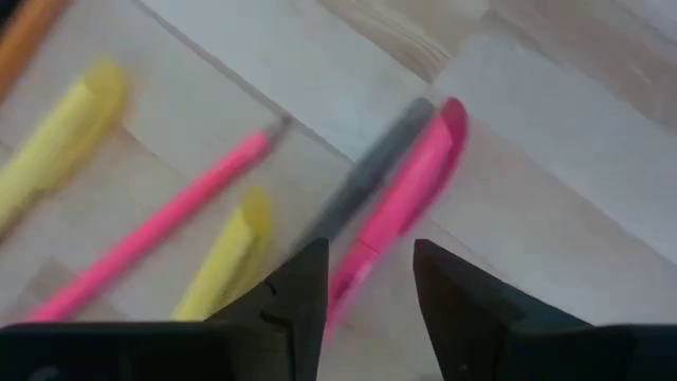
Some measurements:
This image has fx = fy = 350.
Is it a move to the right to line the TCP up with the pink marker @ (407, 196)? Yes.
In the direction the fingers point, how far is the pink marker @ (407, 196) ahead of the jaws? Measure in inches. 0.8 inches.
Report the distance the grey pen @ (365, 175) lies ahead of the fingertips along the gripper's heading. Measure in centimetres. 3.0 centimetres.
